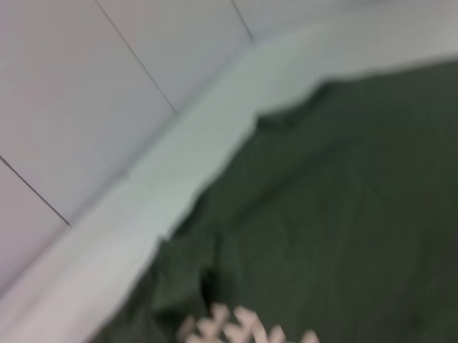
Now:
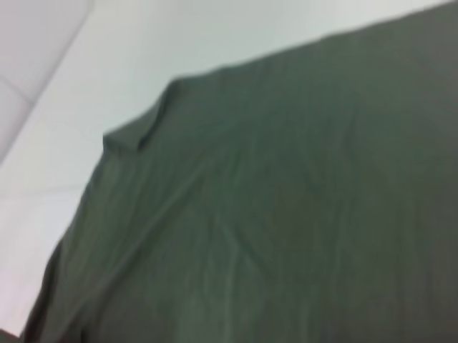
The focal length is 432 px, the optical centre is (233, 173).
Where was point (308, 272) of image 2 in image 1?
[401, 240]
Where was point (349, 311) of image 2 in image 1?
[434, 271]
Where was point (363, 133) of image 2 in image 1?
out of view
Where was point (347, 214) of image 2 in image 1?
[446, 199]
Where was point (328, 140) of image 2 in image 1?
[438, 142]
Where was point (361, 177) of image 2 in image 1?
out of view
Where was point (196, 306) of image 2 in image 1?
[293, 258]
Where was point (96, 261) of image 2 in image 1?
[211, 222]
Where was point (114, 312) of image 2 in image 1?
[221, 258]
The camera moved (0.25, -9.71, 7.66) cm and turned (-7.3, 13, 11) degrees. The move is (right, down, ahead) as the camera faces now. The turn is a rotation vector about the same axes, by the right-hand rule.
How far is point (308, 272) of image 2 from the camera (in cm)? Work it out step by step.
In image 1: (401, 240)
Lens distortion: small
With the camera's turn undone = (401, 240) rotated by (7.3, -13, -11) degrees = (299, 160)
Parallax in y = 160 - 272 = -112 px
Pixels from centre = 160 - 173 = -13 px
Depth = (focal length · move down - pixels from centre · move ahead) / parallax = (432 · (-9.71) - (-13) · 7.66) / (-112) = (-4194.72 - (-99.58)) / (-112) = -4095.14 / (-112) = 36.6 cm
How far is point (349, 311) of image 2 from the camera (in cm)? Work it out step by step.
In image 1: (434, 271)
Lens distortion: small
With the camera's turn undone = (434, 271) rotated by (7.3, -13, -11) degrees = (331, 182)
Parallax in y = 182 - 311 = -129 px
Pixels from centre = 182 - 173 = 9 px
Depth = (focal length · move down - pixels from centre · move ahead) / parallax = (432 · (-9.71) - 9 · 7.66) / (-129) = (-4194.72 - 68.94) / (-129) = -4263.66 / (-129) = 33.1 cm
